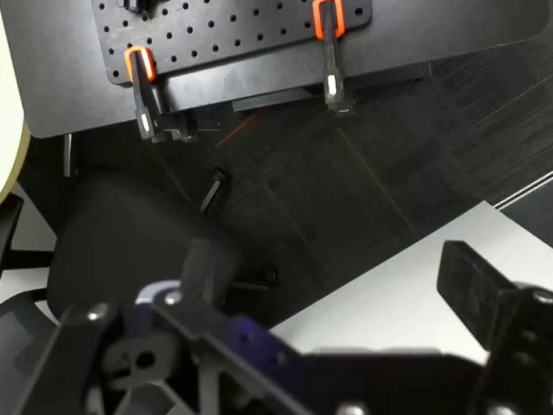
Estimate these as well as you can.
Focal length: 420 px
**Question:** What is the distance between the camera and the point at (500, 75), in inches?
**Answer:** It's 47.7 in away.

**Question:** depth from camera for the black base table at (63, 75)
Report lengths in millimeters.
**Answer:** Its depth is about 500 mm.

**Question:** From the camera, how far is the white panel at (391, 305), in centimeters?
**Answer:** Depth: 97.4 cm.

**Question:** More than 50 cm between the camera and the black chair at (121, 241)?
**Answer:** yes

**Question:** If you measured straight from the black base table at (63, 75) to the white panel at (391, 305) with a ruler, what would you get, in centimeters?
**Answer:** Looks like 79.9 cm.

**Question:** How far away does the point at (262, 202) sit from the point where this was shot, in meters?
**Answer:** Roughly 1.410 m.

